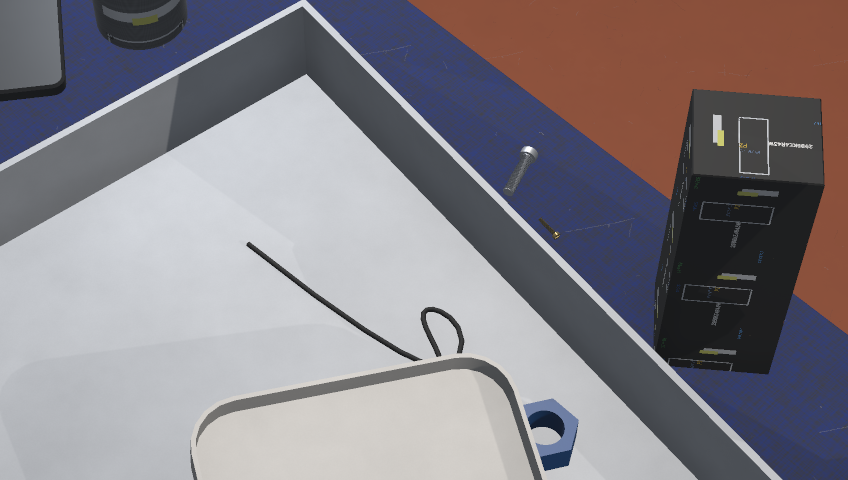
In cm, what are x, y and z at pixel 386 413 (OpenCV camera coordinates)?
(-2.3, 10.7, 117.4)

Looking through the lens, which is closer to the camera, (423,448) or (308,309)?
(423,448)

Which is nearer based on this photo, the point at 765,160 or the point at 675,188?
the point at 765,160

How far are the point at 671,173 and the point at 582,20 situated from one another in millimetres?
281

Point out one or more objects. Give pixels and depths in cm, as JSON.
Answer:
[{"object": "bolt", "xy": [520, 169], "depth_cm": 133.0}]

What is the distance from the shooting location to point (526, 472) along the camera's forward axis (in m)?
1.166

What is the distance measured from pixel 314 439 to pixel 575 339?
0.192 m

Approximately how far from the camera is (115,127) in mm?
1287

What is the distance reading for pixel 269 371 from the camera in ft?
4.063

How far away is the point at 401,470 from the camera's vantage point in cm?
115.6

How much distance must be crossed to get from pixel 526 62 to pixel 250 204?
126.6 cm

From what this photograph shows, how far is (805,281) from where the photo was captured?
91.95 inches

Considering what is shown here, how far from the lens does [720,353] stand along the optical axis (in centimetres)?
122.9

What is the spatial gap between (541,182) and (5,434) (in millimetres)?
405

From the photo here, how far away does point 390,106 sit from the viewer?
4.243 ft

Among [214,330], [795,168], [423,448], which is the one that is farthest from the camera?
[214,330]

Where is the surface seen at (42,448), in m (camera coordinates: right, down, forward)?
(-0.241, 0.132, 1.203)

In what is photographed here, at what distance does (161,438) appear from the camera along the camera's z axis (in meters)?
1.208
